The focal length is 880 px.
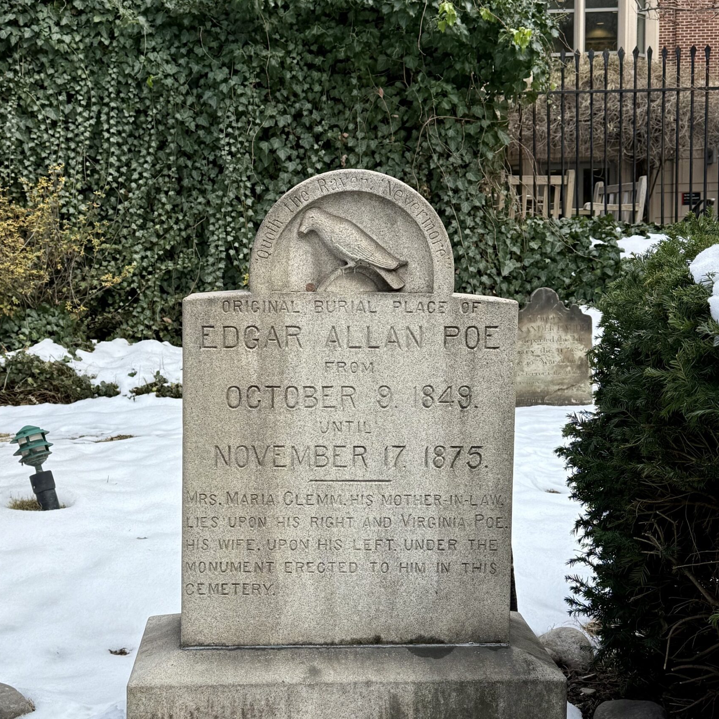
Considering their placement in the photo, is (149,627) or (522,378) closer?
(149,627)

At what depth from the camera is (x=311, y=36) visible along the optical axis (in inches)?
363

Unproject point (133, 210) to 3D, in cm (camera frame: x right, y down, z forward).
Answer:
(-244, -162, 949)

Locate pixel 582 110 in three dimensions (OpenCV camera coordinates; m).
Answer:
(3.52, -3.92, 13.98)

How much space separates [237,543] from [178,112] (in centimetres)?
728

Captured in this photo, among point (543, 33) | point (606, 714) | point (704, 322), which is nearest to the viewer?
point (704, 322)

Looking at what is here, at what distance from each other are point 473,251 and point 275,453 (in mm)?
7030

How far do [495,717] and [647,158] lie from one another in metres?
9.31

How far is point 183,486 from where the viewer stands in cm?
290

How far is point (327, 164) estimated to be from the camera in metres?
9.67

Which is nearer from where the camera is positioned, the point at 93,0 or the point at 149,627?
the point at 149,627

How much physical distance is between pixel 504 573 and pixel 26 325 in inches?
289

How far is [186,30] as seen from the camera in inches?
369

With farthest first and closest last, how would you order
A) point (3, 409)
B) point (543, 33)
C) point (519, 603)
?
point (543, 33) > point (3, 409) > point (519, 603)

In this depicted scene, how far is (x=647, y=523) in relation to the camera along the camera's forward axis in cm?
281

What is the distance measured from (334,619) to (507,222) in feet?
24.8

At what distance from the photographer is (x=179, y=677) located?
2.75m

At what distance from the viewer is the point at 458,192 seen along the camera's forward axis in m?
9.62

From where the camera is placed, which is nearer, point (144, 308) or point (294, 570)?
point (294, 570)

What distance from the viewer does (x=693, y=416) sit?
7.98 feet

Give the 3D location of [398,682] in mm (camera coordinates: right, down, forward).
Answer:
(123, 1019, 2756)

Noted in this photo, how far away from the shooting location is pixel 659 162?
48.9 ft

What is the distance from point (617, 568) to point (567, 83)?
37.1ft
